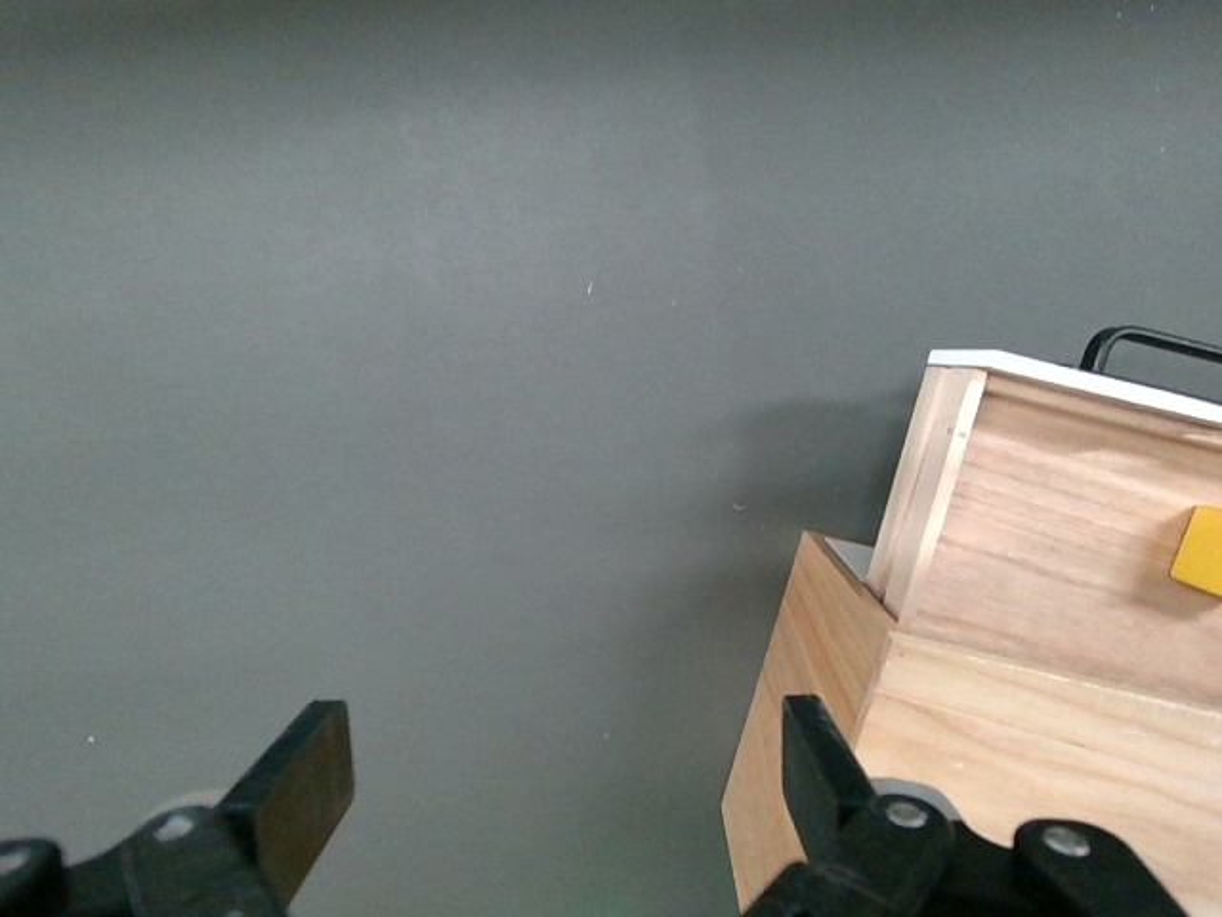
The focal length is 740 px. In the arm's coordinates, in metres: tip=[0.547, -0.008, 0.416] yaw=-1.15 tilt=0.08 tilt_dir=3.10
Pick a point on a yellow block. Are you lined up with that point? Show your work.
Yellow block: pixel (1194, 568)
Spot straight below the gripper: (624, 457)
Offset right in the image ~ 0.342 m
Offset up in the image ~ -0.050 m
Image right, in the arm's axes = (cos(yaw), sin(yaw)) = (cos(-1.15), sin(-1.15)) = (0.408, -0.913)
Image up, in the arm's axes = (-sin(yaw), cos(yaw)) = (0.913, 0.408)
Move = offset right * image right + offset up * image up = 0.342 * (0.408, -0.913) + (-0.050) * (0.913, 0.408) = (0.094, -0.333) m
Target = tip + move = (0.547, -0.008) + (0.094, -0.333) = (0.641, -0.341) m
Length of the move = sqrt(0.094**2 + (-0.333)**2) = 0.346 m
Lined up (within 0.02 m)? 0.346 >= 0.02, so no
